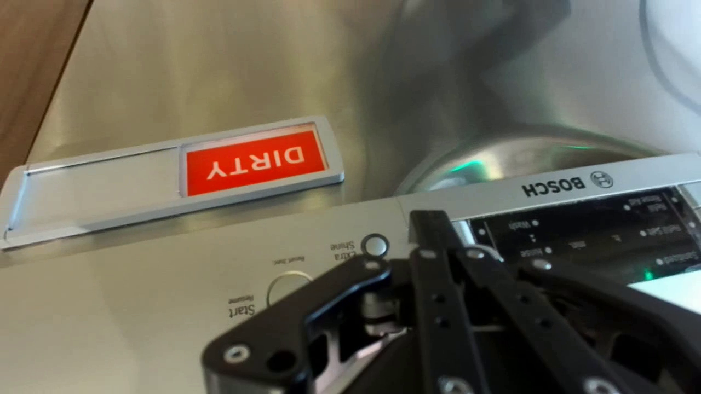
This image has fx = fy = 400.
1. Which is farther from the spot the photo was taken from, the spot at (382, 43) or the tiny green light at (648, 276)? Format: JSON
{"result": "spot at (382, 43)"}
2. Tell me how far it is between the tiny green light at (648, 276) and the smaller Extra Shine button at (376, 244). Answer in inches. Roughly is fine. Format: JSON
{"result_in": 5}
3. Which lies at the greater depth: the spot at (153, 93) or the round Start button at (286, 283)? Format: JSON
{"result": "spot at (153, 93)"}
